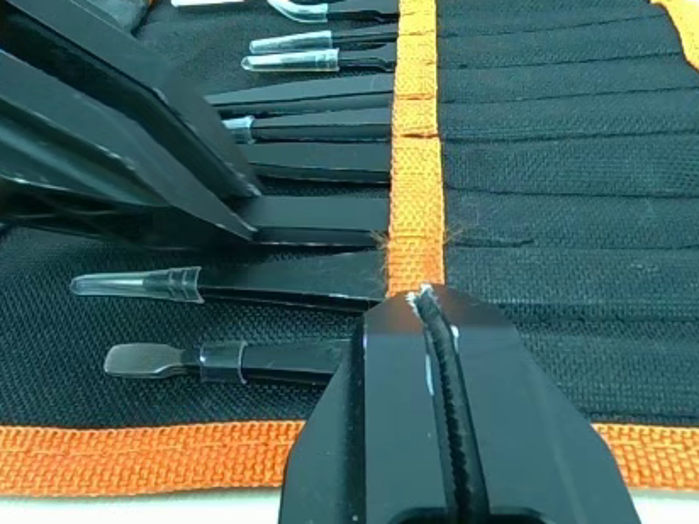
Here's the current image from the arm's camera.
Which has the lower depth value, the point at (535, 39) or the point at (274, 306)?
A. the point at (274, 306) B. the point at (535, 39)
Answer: A.
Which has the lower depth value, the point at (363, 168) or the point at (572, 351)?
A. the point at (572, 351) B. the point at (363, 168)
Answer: A.
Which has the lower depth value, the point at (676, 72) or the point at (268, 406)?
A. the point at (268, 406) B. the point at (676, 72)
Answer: A.
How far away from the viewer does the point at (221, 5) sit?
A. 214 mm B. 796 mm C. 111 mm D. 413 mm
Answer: A.
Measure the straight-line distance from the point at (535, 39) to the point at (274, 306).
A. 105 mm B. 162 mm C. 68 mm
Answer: A.
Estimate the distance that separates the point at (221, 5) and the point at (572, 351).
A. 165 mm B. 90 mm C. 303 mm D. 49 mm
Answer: A.
